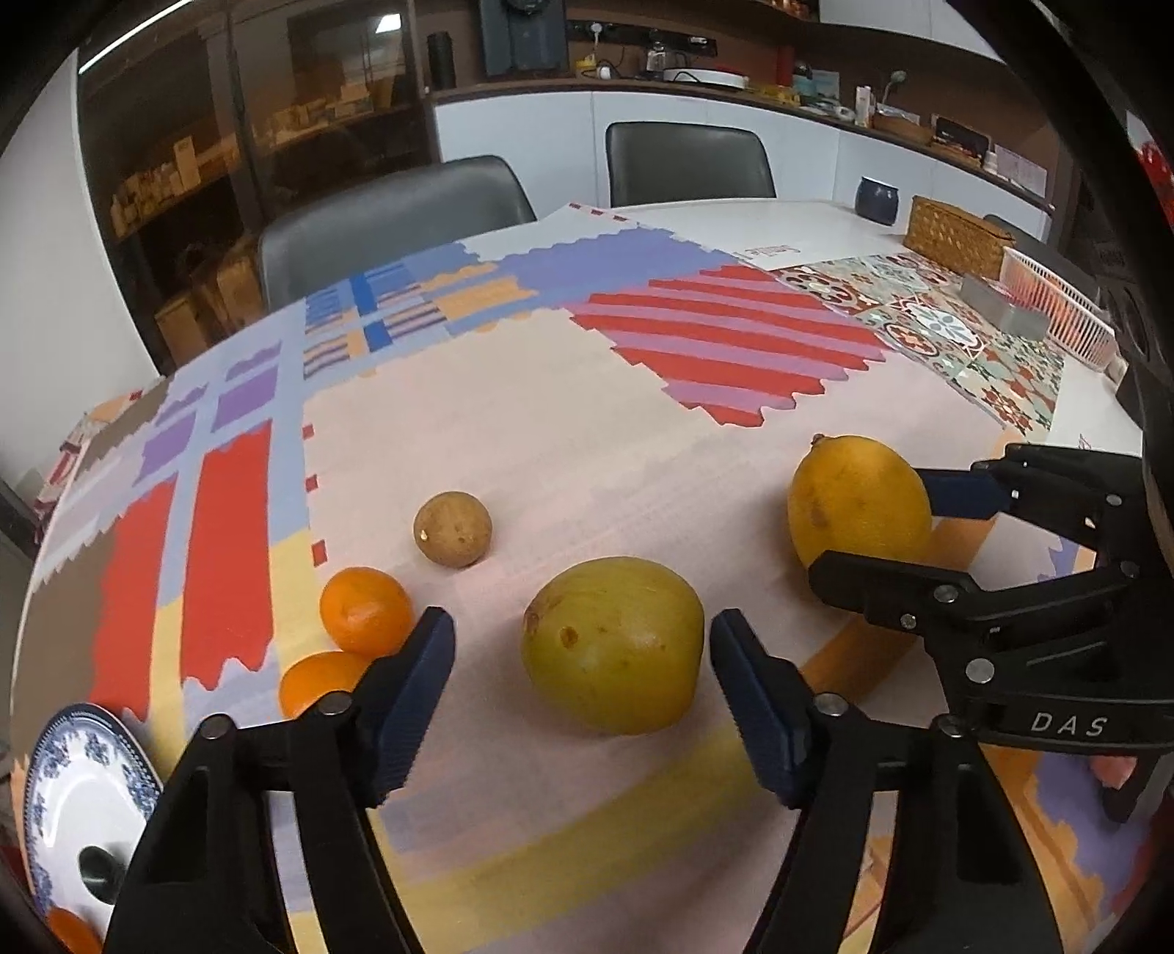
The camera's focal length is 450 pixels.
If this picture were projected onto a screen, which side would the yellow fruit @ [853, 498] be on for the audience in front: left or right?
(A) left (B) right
B
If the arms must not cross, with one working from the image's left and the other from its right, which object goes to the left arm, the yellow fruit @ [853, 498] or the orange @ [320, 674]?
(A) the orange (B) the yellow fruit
A
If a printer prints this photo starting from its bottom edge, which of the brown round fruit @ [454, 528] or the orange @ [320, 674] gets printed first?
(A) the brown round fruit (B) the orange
B
